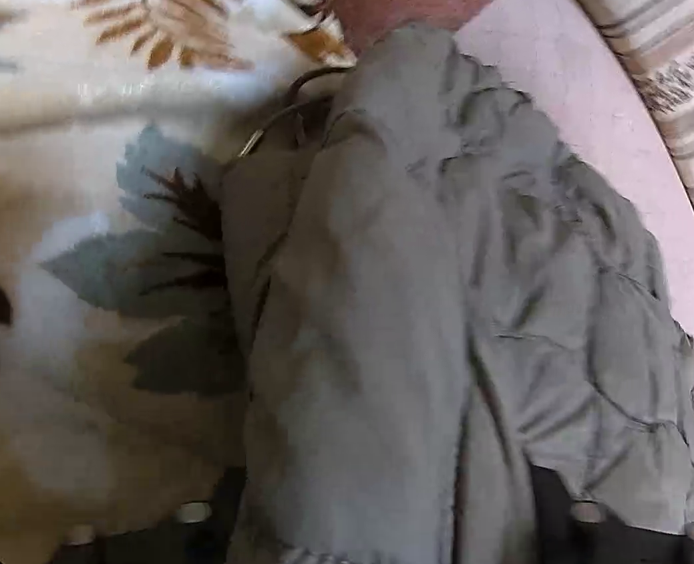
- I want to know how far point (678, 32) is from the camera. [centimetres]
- ~26.6cm
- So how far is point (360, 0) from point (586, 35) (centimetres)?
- ~22.3cm
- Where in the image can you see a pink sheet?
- (582, 79)
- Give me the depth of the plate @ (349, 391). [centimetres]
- There isn't a plate in this view.
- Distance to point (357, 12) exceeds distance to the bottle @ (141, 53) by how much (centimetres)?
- No bottle in view, so I can't say.
